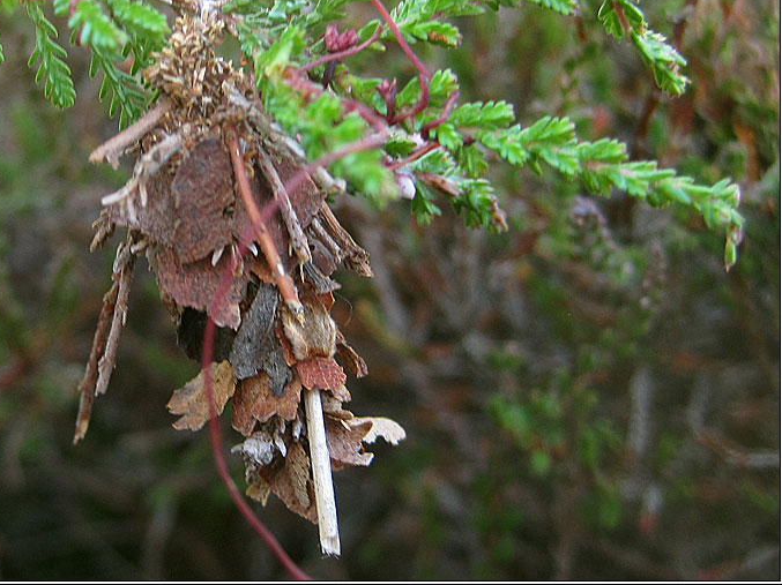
[INFO] the small twig bundle distance from lens (cm): 9.3
[INFO] the white stick camera depth (cm): 9.2
[INFO] viewer distance to the dried leaf fragment at (x=202, y=201) (cm): 9.3
[INFO] the reddish twig at (x=260, y=225) distance from lens (cm): 9.1
